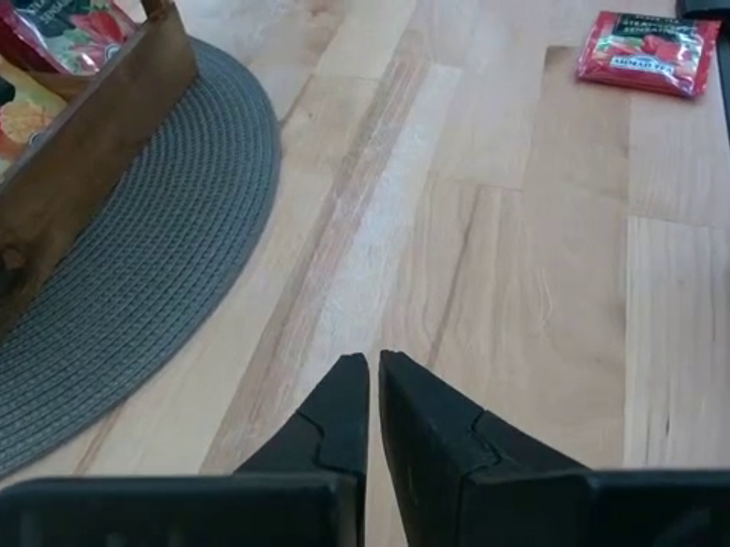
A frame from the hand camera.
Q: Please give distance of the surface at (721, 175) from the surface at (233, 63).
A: It comes to 11.5 in.
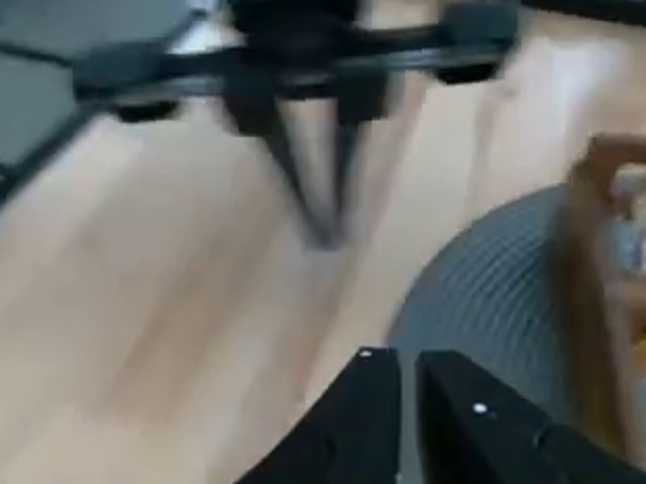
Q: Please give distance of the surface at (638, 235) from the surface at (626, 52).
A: It comes to 11.1 in.
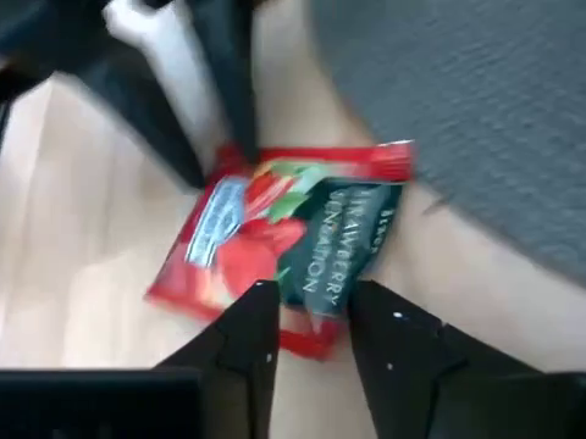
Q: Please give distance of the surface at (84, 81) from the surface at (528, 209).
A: It comes to 5.0 in.
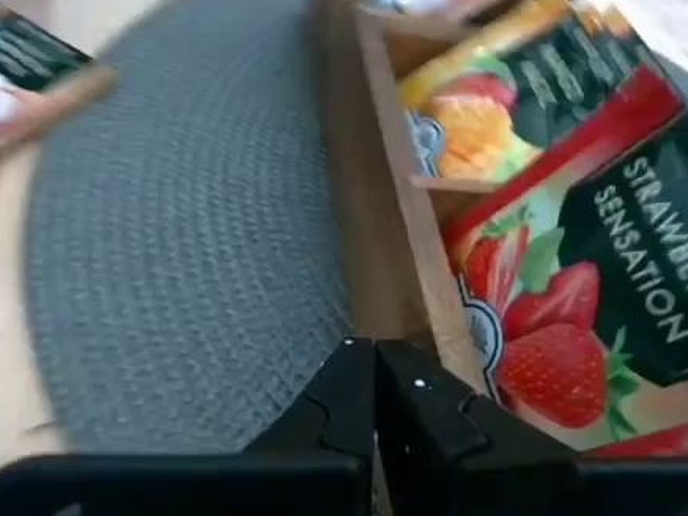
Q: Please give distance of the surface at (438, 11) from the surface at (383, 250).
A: It comes to 4.0 in.
